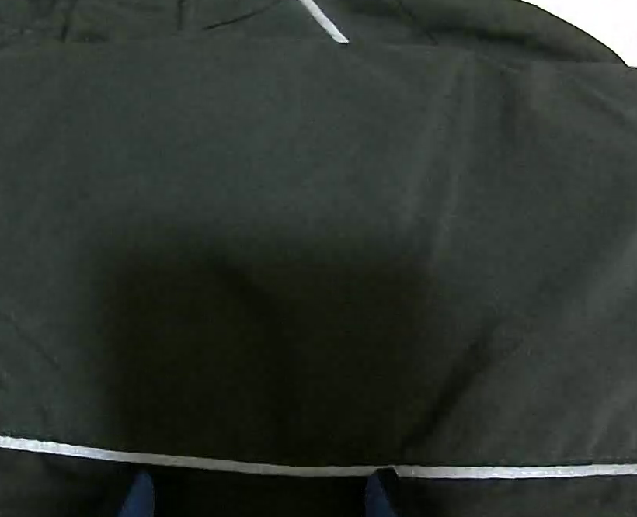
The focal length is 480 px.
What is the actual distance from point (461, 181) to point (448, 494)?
8.4cm

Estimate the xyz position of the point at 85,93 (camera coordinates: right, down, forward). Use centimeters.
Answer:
(-6.5, -5.1, 12.2)

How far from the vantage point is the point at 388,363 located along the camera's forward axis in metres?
0.112

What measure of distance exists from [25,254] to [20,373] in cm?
3.1

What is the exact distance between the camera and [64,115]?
11.9cm

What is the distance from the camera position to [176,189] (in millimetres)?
117

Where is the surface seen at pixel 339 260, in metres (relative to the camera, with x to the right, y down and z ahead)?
(0.005, 0.000, 0.117)

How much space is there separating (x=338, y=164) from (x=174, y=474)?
88 mm

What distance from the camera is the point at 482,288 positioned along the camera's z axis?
0.121 metres

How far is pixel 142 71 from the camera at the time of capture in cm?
12.6

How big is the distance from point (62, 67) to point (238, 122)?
0.196 feet

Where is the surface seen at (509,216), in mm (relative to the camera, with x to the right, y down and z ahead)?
(54, -14, 129)

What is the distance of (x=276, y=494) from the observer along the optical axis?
0.335 feet

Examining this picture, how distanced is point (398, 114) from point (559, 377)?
0.278 feet

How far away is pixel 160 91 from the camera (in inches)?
4.88

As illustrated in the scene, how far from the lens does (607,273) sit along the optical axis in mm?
126

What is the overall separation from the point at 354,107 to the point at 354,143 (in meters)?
0.012

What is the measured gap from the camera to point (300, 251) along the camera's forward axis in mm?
117

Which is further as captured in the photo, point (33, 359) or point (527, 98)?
point (527, 98)
